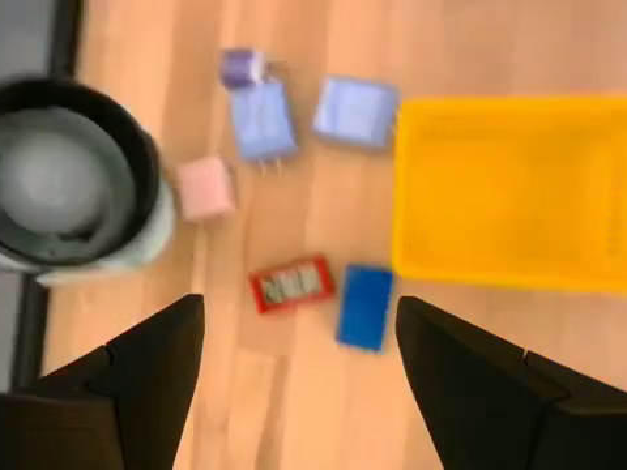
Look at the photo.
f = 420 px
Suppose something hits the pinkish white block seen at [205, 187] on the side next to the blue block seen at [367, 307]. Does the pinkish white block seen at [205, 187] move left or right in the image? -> Left
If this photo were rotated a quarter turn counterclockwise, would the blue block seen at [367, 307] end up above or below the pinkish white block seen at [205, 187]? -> Above
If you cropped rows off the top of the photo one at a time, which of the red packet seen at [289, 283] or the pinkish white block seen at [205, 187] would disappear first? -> The pinkish white block
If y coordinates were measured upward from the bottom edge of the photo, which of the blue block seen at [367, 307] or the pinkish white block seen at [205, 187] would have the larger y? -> The pinkish white block
